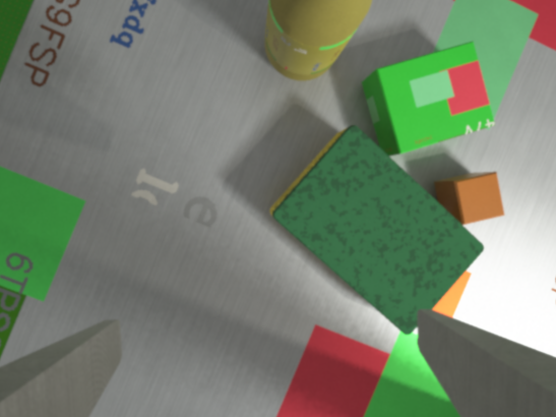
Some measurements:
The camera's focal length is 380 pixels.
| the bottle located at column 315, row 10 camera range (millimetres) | 166 |
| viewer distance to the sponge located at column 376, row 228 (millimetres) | 226 |
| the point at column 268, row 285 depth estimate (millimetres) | 260 |
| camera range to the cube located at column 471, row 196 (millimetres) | 237 |
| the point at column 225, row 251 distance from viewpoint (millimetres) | 256 |
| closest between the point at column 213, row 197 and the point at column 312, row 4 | point at column 312, row 4 |
